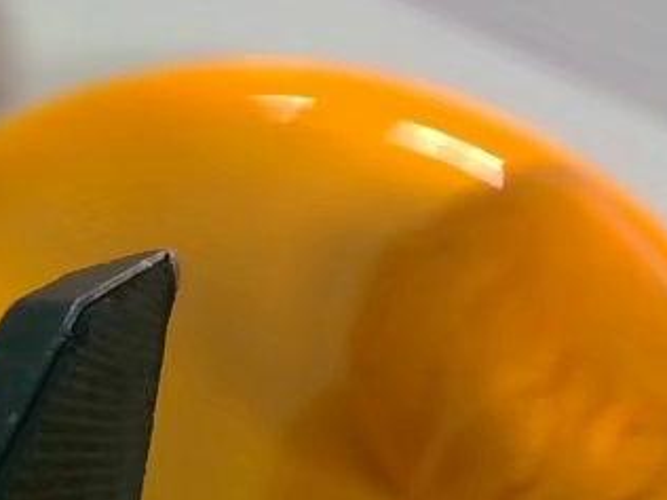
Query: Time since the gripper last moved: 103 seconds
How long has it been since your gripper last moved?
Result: It has been 103 seconds since my gripper last moved.
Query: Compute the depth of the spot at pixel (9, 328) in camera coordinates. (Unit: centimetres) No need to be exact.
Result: roughly 8 cm
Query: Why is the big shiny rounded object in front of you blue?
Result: It's orange, not blue.
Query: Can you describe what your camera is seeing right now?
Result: A large, glossy, rounded object fills most of my view, with bright reflections near its upper edge and a darker shaded area on the right. A tapered gripper finger reaches in from the lower left, and a plain, blurry background shows along the top.
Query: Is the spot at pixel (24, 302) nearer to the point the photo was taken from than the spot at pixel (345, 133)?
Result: yep
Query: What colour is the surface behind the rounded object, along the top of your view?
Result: It is a pale whitish grey.
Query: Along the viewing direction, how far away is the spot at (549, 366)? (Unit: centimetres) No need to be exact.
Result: roughly 14 cm
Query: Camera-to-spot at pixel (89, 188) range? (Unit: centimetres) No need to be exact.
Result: roughly 19 cm
